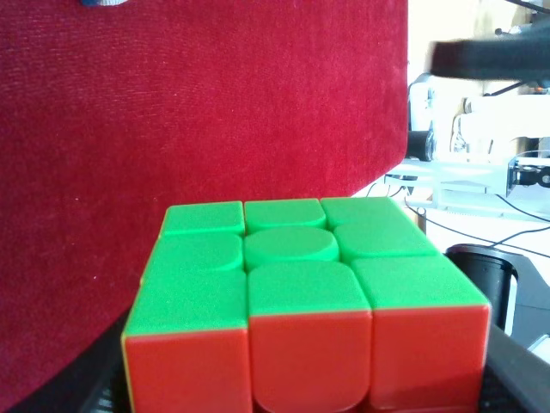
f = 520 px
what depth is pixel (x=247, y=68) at 19in
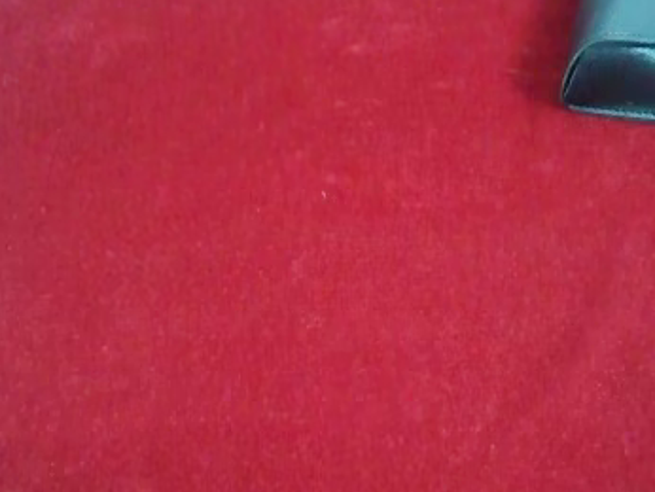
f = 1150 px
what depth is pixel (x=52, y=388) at 16in
